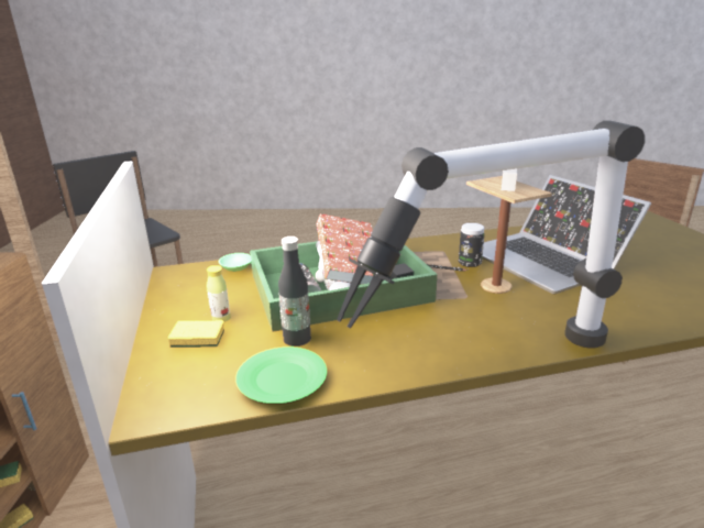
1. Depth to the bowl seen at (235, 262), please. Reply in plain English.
That's 1.45 metres.
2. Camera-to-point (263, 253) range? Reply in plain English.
Its depth is about 1.35 metres.
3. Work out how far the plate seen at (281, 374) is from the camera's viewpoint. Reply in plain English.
Maybe 0.98 metres.
